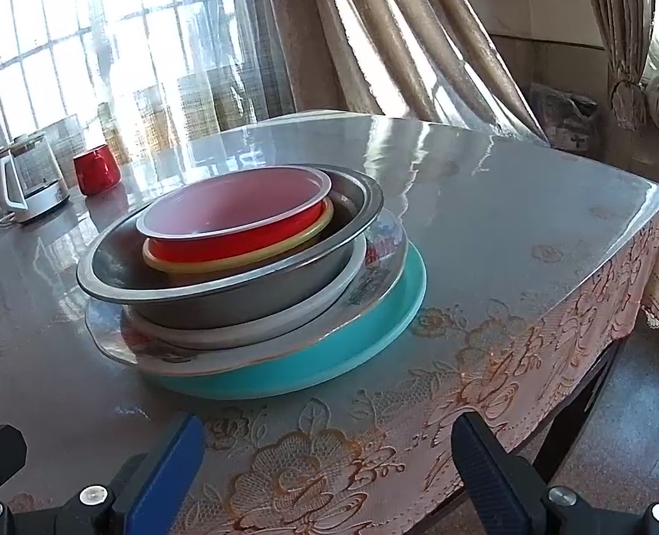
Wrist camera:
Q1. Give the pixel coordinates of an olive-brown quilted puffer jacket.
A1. Not in the image

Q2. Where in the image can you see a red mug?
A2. (x=94, y=168)

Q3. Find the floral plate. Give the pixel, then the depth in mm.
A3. (x=381, y=269), 206 millimeters

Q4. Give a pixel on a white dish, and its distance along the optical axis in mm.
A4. (x=271, y=324), 173 millimeters

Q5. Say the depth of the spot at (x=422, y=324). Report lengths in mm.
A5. Approx. 234 millimeters

